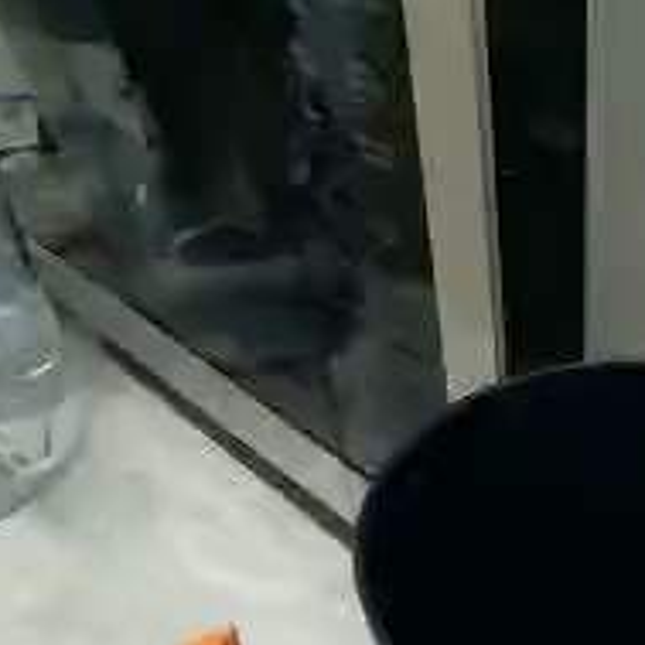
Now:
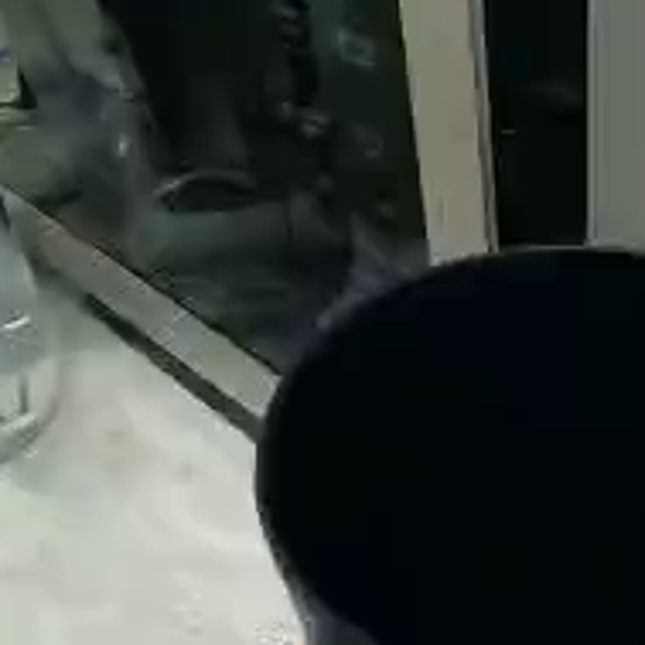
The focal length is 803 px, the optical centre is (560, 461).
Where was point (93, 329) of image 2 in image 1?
[110, 371]
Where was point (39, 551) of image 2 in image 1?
[62, 590]
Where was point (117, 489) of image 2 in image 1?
[136, 530]
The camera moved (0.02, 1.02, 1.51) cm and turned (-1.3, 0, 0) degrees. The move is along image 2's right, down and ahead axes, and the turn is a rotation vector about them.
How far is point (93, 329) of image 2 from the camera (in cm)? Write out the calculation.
In image 1: (110, 371)
Lens distortion: small
With the camera's turn undone = (110, 371) rotated by (1.3, 0, 0) degrees = (109, 353)
Disparity in y = 353 - 329 = 24 px
Pixels from centre = 353 - 461 = -108 px
Depth = (focal length * move down - pixels from centre * move ahead) / disparity = (803 * 1.02 - (-108) * 1.51) / 24 = (819.06 - (-163.08)) / 24 = 982.14 / 24 = 40.9 cm
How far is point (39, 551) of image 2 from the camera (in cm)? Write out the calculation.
In image 1: (62, 590)
Lens distortion: small
With the camera's turn undone = (62, 590) rotated by (1.3, 0, 0) degrees = (64, 571)
Disparity in x = 64 - 39 = 25 px
Pixels from centre = 64 - 560 = -496 px
Depth = (focal length * move right - pixels from centre * move ahead) / disparity = (803 * 0.02 - (-496) * 1.51) / 25 = (16.06 - (-748.96)) / 25 = 765.02 / 25 = 30.6 cm
